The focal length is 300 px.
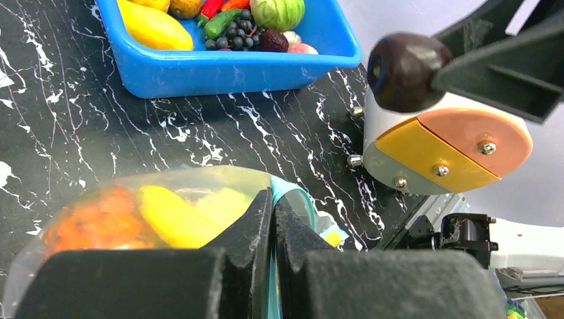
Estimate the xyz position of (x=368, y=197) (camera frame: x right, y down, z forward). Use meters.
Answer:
(0.168, 0.074, 0.573)

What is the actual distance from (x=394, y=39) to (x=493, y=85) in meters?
0.075

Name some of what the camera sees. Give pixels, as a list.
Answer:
- blue bin [225, 67]

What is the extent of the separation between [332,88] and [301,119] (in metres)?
0.142

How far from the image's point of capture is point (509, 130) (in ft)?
1.348

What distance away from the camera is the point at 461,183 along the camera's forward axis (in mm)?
517

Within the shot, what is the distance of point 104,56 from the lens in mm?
392

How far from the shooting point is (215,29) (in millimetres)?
474

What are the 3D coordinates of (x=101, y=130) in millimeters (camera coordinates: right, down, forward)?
(-220, -36, 355)

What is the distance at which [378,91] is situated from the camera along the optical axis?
0.226 metres

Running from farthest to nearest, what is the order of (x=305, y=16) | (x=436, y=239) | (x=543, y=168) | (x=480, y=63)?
(x=543, y=168), (x=305, y=16), (x=436, y=239), (x=480, y=63)

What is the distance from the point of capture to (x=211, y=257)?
0.041m

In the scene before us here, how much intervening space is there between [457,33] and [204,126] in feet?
1.071

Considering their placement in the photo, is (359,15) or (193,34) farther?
(359,15)

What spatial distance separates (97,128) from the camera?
353mm

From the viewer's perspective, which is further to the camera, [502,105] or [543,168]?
[543,168]

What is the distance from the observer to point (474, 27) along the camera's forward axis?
249mm

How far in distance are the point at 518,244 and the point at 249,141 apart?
1.407 feet
